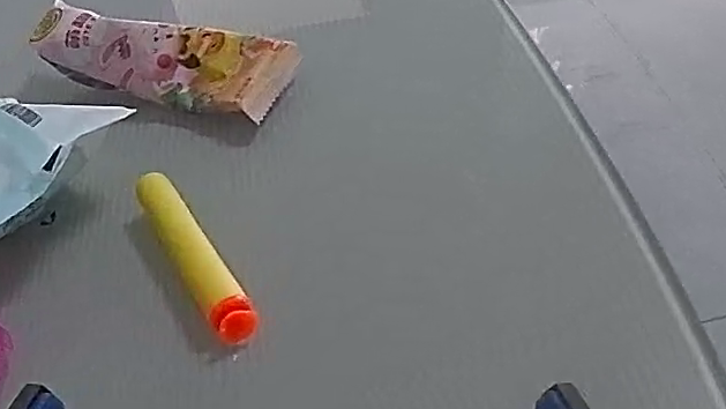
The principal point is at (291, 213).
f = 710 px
- x, y, z in centimetres of the pink snack wrapper relative to the camera (x right, y down, z forward)?
= (-4.5, -6.2, 26.9)
- Using the camera axes x right, y down, z forward, what are the x, y, z coordinates of the yellow foam dart in centimetres?
= (-2.7, 1.2, 20.0)
